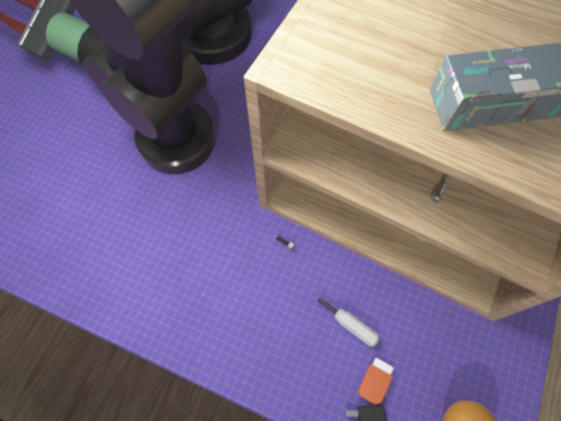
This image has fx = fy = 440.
Is the plug at (376, 381) out past 300 mm from the camera? Return a boolean.
=> True
Is the screwdriver at (353, 324) out past 300 mm from the camera? Return a boolean.
=> True
Is pixel (510, 367) out past 1000 mm from the camera? Return a boolean.
=> False
Is pixel (387, 382) out past 200 mm from the camera? Return a boolean.
=> True
Is pixel (206, 158) out past 1600 mm from the camera? Return a boolean.
=> False
Is pixel (307, 226) out past 1000 mm from the camera? Return a boolean.
=> False
Does pixel (184, 19) fall at a range of less than 1000 mm from the camera? Return a boolean.
=> True
